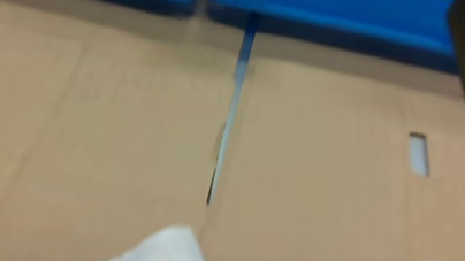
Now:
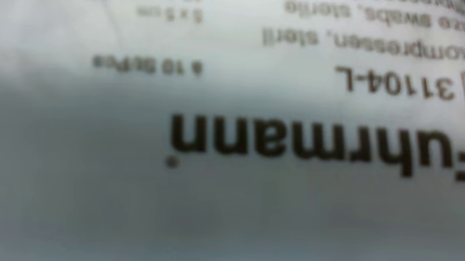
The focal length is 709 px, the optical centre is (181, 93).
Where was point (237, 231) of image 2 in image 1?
out of view
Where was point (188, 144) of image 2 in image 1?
out of view
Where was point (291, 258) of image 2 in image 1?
out of view
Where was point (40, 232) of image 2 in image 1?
out of view
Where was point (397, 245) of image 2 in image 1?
out of view
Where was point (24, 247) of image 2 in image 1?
out of view
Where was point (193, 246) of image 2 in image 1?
out of view
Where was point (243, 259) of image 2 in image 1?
out of view
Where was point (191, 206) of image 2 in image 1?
out of view
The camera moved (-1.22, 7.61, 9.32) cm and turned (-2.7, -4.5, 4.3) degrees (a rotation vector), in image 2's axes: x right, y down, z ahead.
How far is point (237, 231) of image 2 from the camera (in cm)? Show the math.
Same point in image 1: out of view, so can't triangulate
Depth by eye ≈ 7.4 cm
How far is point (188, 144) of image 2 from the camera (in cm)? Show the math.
Same point in image 1: out of view, so can't triangulate
Depth by eye ≈ 7.2 cm
